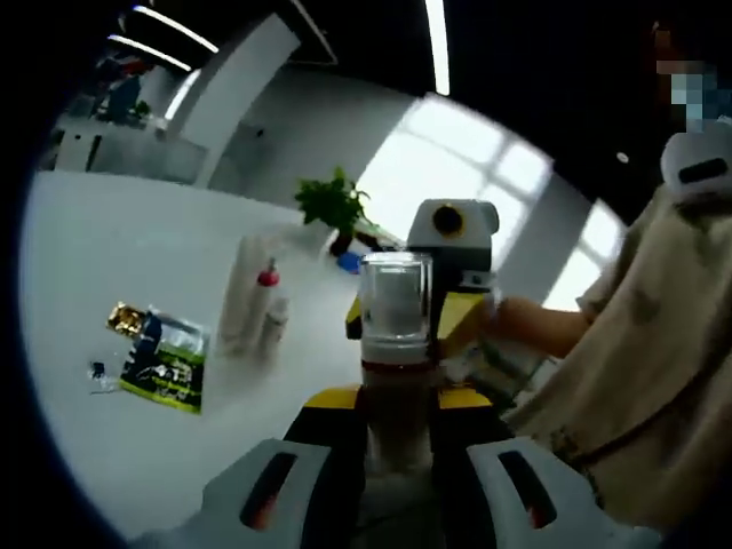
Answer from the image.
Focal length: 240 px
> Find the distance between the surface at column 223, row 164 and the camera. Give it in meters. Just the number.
2.48
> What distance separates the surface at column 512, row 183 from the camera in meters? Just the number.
2.24
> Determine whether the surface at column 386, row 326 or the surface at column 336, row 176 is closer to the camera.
surface at column 386, row 326
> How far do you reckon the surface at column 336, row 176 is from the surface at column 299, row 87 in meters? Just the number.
2.61
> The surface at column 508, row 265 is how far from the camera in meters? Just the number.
2.30
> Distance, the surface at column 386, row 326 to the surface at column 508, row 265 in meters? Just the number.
2.53
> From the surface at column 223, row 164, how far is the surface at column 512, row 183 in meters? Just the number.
3.69
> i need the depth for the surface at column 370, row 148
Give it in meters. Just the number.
2.38
